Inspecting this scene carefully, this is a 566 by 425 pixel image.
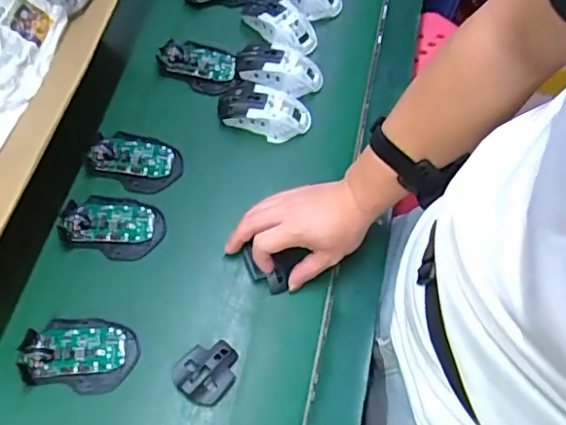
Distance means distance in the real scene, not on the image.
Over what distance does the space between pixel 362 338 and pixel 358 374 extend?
38 millimetres

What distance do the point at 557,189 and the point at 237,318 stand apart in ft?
1.26

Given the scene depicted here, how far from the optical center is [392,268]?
641mm

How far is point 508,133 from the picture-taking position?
0.44 m

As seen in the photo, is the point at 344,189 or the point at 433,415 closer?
the point at 433,415

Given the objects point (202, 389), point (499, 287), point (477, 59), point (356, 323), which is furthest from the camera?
point (356, 323)

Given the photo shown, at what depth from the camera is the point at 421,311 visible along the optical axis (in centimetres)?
46.8

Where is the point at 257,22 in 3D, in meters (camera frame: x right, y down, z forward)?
(-0.035, -0.260, 0.772)

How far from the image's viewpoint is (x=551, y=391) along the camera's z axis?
13.22 inches

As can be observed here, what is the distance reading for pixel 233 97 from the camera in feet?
2.34

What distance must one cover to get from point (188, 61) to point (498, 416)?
0.56 meters

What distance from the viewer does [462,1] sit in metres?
1.55

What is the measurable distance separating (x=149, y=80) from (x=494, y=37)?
0.44 meters

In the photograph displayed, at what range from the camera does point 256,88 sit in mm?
713

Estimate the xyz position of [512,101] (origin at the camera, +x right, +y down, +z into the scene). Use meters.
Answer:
(0.194, -0.093, 0.484)

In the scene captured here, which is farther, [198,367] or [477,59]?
[198,367]

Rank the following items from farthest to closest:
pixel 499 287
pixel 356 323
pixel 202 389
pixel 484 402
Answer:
pixel 356 323
pixel 202 389
pixel 484 402
pixel 499 287

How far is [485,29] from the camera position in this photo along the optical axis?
0.45 meters

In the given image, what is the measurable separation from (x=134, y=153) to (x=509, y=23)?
43.5 cm

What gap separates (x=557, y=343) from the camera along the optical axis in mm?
320

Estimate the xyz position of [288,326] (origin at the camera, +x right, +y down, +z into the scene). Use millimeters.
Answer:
(6, 125, 629)

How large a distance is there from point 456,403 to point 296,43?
0.50 m
